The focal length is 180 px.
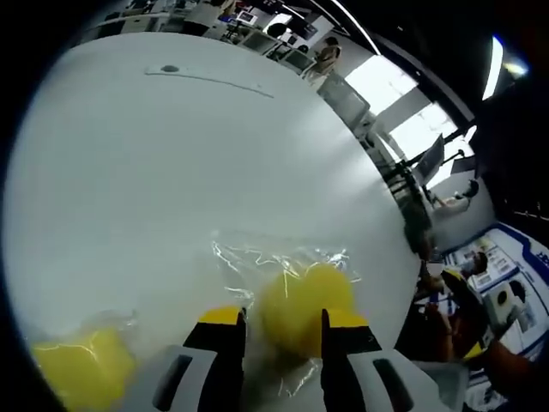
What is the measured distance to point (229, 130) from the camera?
0.668 ft

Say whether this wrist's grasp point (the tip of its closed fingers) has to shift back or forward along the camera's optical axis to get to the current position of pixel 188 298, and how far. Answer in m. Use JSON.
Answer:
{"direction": "back", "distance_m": 0.022}

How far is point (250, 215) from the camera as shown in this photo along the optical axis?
16.6 cm

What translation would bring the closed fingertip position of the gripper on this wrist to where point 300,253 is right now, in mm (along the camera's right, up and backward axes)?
(20, 18, -59)

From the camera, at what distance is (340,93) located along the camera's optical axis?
0.976 m

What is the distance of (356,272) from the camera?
23.0cm

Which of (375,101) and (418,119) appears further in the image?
(375,101)

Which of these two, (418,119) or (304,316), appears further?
(418,119)

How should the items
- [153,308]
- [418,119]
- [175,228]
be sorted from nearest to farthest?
[153,308] < [175,228] < [418,119]

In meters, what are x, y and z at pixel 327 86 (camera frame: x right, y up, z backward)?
(0.289, 0.898, -0.933)

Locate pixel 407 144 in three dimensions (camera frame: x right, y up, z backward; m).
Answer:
(2.729, 1.694, -3.036)

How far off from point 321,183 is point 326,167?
0.059 m

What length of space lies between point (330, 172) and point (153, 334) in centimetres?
33.5

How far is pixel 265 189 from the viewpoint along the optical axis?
194mm

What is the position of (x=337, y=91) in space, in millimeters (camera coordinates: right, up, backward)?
(368, 890, -966)

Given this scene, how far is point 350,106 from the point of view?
105.4 centimetres

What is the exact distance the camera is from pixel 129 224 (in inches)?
3.71

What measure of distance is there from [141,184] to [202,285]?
3.70 inches

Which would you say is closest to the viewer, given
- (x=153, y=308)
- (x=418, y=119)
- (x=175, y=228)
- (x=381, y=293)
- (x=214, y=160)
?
(x=153, y=308)

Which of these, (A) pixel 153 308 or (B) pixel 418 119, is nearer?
(A) pixel 153 308

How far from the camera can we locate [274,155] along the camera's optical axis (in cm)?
23.5

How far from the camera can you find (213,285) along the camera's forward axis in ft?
0.386

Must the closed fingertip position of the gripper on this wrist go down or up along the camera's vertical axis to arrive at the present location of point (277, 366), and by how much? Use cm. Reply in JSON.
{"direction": "down", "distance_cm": 6.6}

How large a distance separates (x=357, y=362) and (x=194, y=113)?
0.881ft

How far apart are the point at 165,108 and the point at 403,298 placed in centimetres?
52.9

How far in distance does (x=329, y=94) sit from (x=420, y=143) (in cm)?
332.5

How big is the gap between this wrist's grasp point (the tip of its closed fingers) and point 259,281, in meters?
0.025
